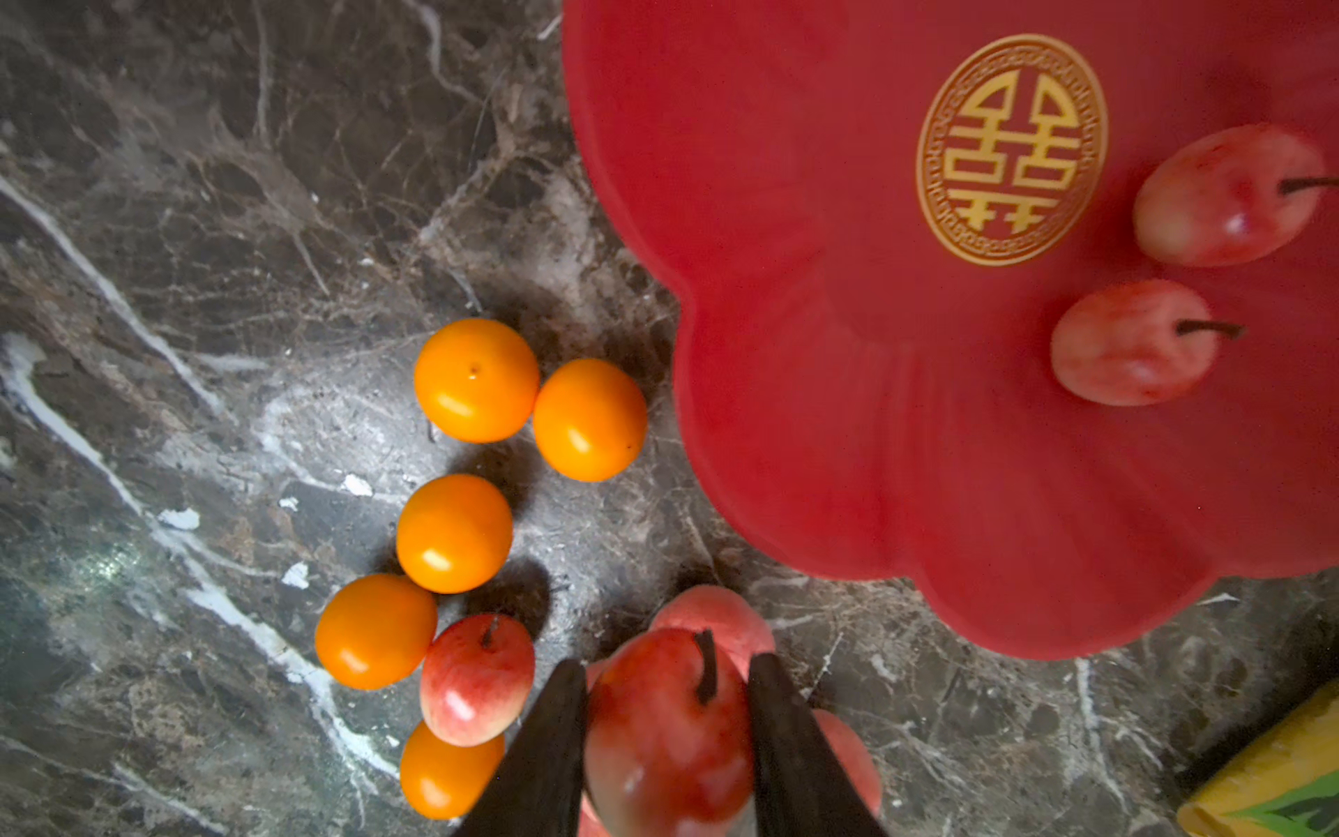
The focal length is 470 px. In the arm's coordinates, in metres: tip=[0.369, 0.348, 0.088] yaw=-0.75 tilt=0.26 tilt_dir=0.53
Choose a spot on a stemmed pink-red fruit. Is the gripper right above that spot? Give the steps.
Stemmed pink-red fruit: pixel (476, 684)
Going straight down, the gripper lands at: (670, 684)
Offset right in the image ≈ -0.056 m
Offset up in the image ≈ -0.036 m
Image right, in the arm's axes = (cos(yaw), sin(yaw)) = (cos(-0.75), sin(-0.75)) = (0.732, -0.682)
Image up, in the arm's axes = (-sin(yaw), cos(yaw)) = (0.682, 0.732)
Move = offset right * image right + offset up * image up = -0.056 * (0.732, -0.682) + (-0.036) * (0.682, 0.732) = (-0.066, 0.012) m
Goal = tip + move = (0.369, 0.348) + (-0.066, 0.012) = (0.303, 0.360) m
Length of the move = sqrt((-0.066)^2 + 0.012^2) = 0.067 m
Lined up (within 0.02 m)? 0.067 >= 0.02, so no
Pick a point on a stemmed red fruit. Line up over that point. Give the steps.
Stemmed red fruit: pixel (1137, 335)
Going straight down, the gripper lands at: (670, 684)
Offset right in the image ≈ 0.133 m
Offset up in the image ≈ 0.064 m
Image right, in the arm's axes = (cos(yaw), sin(yaw)) = (cos(-0.75), sin(-0.75)) = (0.732, -0.682)
Image up, in the arm's axes = (-sin(yaw), cos(yaw)) = (0.682, 0.732)
Move = offset right * image right + offset up * image up = 0.133 * (0.732, -0.682) + 0.064 * (0.682, 0.732) = (0.141, -0.044) m
Goal = tip + move = (0.369, 0.348) + (0.141, -0.044) = (0.510, 0.304) m
Length of the move = sqrt(0.141^2 + (-0.044)^2) = 0.148 m
Lined up to begin with (within 0.02 m)? 0.148 >= 0.02, so no
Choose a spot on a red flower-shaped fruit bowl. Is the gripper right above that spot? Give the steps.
Red flower-shaped fruit bowl: pixel (867, 172)
Going straight down, the gripper lands at: (670, 684)
Offset right in the image ≈ 0.064 m
Offset up in the image ≈ 0.107 m
Image right, in the arm's axes = (cos(yaw), sin(yaw)) = (cos(-0.75), sin(-0.75)) = (0.732, -0.682)
Image up, in the arm's axes = (-sin(yaw), cos(yaw)) = (0.682, 0.732)
Move = offset right * image right + offset up * image up = 0.064 * (0.732, -0.682) + 0.107 * (0.682, 0.732) = (0.120, 0.035) m
Goal = tip + move = (0.369, 0.348) + (0.120, 0.035) = (0.489, 0.383) m
Length of the move = sqrt(0.120^2 + 0.035^2) = 0.125 m
Lined up (within 0.02 m)? 0.125 >= 0.02, so no
